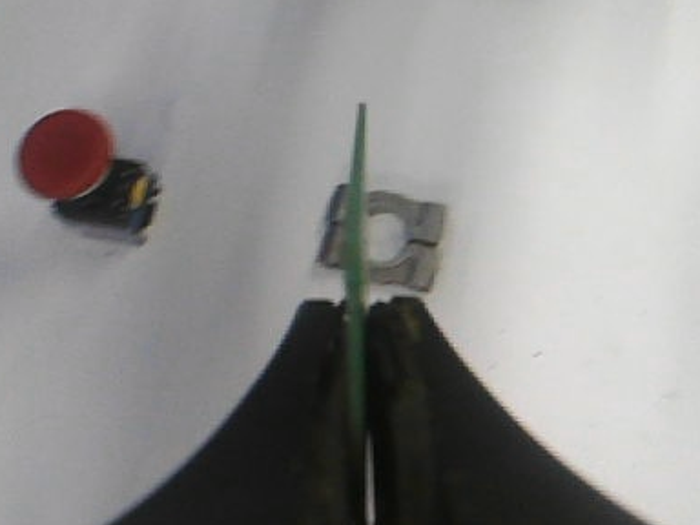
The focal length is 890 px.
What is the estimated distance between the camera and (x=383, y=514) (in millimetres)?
100

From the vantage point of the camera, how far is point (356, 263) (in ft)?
0.454

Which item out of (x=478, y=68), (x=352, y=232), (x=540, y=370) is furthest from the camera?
(x=478, y=68)

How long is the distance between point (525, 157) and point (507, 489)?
13.83 inches

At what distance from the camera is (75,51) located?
454 mm

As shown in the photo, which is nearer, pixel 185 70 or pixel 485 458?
pixel 485 458

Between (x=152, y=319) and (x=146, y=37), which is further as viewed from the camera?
(x=146, y=37)

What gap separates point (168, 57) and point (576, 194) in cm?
21.3

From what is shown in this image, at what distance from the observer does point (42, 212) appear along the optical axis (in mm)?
431

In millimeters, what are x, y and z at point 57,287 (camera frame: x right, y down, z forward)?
(-135, 11, 420)

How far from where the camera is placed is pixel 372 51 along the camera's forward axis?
0.436 meters

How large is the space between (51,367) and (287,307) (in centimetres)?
10.8

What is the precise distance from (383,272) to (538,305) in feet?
0.226

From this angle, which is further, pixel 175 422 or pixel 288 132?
pixel 288 132

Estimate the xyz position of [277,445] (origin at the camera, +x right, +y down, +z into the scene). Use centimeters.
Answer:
(-0.7, 1.7, 8.5)

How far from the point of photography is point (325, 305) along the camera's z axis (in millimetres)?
124

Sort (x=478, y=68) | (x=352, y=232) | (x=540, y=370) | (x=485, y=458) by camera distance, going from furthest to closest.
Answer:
(x=478, y=68), (x=540, y=370), (x=352, y=232), (x=485, y=458)

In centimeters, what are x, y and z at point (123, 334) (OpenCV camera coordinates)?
(-10.2, 3.2, 41.1)

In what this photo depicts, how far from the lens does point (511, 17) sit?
1.423 feet

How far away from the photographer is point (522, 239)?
403 mm

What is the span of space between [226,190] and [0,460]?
5.95 inches

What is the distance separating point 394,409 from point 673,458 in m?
0.311

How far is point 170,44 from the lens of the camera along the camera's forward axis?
1.474 ft
